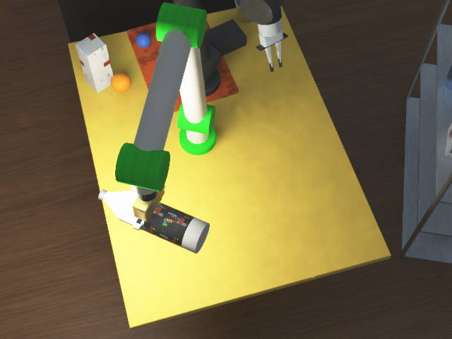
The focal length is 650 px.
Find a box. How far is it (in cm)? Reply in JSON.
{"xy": [94, 62], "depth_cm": 223.4}
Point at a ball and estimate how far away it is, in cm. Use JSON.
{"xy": [143, 39], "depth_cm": 242.3}
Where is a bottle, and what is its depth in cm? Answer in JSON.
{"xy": [160, 220], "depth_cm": 171.8}
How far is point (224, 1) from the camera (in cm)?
304.6
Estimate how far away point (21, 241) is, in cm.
274.5
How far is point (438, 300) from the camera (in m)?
2.631
